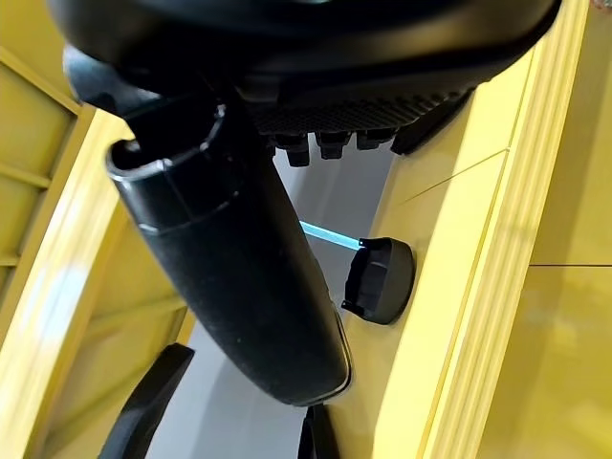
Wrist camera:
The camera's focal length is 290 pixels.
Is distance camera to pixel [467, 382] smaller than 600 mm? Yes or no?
Yes.

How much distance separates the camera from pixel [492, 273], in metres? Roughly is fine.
Approximately 0.25 m.

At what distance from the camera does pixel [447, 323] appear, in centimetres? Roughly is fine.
Approximately 27 cm.

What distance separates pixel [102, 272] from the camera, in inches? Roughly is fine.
Approximately 11 in.

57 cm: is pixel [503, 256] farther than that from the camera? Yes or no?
No.

